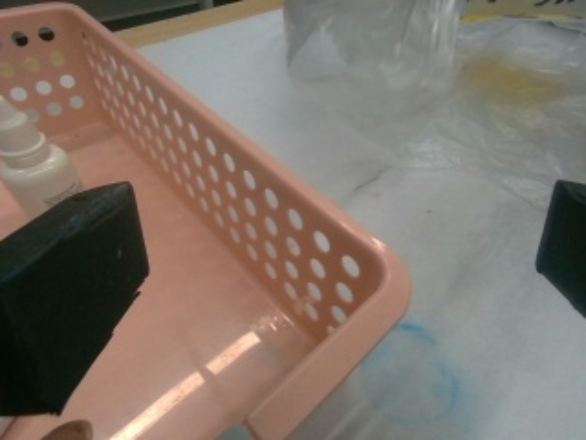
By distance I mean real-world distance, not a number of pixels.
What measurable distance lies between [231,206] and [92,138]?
16.5 centimetres

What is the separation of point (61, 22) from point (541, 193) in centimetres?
34.0

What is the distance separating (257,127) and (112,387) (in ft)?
0.683

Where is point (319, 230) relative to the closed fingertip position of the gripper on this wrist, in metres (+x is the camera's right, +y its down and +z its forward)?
(-0.003, 0.008, 0.039)

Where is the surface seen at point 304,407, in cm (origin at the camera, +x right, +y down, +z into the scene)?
(0.3, 4.5, 9.5)

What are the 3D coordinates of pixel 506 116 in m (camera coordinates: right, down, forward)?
(0.186, -0.090, 0.333)

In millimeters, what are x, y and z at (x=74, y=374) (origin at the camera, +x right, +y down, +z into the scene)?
(-34, 25, 65)

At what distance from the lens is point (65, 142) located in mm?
299

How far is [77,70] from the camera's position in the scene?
28.6 cm

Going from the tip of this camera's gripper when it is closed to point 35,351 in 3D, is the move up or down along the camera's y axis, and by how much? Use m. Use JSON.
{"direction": "down", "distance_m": 0.023}

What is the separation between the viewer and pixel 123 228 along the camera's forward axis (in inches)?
2.99

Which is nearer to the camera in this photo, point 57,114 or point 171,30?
point 57,114

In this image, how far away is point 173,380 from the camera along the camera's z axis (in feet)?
0.593

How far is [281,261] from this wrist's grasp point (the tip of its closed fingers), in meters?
0.080

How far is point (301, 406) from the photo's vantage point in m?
0.095

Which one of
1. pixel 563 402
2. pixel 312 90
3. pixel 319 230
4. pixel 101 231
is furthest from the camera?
pixel 312 90

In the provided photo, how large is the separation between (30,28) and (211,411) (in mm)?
253

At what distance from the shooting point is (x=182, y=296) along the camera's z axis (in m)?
0.210

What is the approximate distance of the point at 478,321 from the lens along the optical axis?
0.201 meters

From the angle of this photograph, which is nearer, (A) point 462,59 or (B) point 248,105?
(B) point 248,105

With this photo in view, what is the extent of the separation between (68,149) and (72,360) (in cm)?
27.0

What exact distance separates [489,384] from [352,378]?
0.213 feet

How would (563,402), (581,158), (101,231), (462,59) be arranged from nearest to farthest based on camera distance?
(101,231) → (563,402) → (581,158) → (462,59)

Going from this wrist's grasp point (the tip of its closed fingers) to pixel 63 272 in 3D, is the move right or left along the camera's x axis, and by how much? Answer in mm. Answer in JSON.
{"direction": "left", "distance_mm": 48}

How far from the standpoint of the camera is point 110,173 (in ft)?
0.909

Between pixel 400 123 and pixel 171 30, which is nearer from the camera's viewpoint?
pixel 400 123

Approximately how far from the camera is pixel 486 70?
386mm
